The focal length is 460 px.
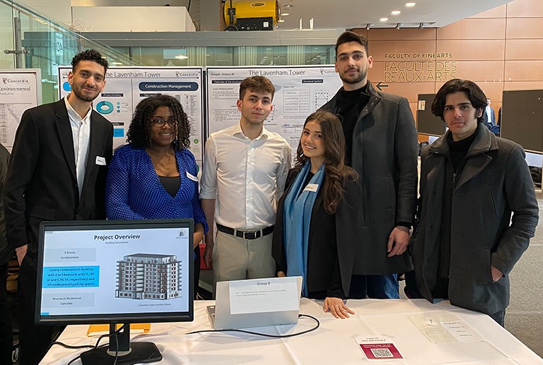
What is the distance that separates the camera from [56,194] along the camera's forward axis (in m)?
2.29

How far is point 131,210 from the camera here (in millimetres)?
2309

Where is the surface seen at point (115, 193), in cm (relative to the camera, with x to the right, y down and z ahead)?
(-77, 6, 230)

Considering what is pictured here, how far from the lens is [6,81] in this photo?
10.9ft

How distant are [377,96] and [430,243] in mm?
776

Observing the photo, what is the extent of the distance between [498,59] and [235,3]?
9349mm

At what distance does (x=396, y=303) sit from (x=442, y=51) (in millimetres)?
11201

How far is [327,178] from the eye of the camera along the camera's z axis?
2.10 m

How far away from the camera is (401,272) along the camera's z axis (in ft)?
7.77

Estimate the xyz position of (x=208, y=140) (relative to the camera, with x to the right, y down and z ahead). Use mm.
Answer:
(-348, -232, 2572)

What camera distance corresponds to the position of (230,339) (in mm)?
1641

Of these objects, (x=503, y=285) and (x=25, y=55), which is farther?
(x=25, y=55)

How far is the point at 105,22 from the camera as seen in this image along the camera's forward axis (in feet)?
18.5

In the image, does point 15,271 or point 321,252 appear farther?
point 15,271

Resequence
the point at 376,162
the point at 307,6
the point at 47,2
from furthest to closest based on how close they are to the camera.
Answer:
the point at 307,6 > the point at 47,2 > the point at 376,162

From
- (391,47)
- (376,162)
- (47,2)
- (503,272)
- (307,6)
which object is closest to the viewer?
(503,272)

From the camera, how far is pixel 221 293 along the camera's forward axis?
1672 mm

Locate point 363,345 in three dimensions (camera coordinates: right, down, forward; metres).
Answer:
(0.32, 0.56, 1.58)

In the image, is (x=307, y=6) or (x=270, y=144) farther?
(x=307, y=6)

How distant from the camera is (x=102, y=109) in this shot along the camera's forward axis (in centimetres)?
351

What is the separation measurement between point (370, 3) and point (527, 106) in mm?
3359

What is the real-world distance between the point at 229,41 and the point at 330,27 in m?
7.73

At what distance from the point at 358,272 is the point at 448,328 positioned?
0.63 m
